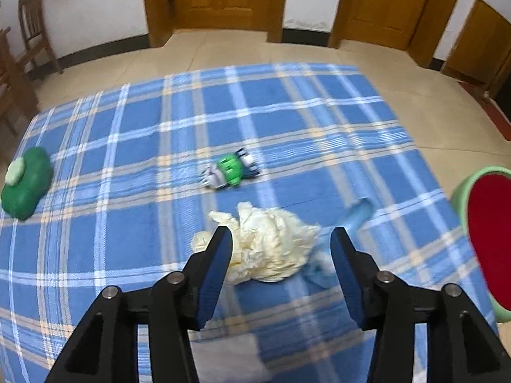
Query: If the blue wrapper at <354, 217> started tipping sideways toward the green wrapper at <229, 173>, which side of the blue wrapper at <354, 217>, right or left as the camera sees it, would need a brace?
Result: left
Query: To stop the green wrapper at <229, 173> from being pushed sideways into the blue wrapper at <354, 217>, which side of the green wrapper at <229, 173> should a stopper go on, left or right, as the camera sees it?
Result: right
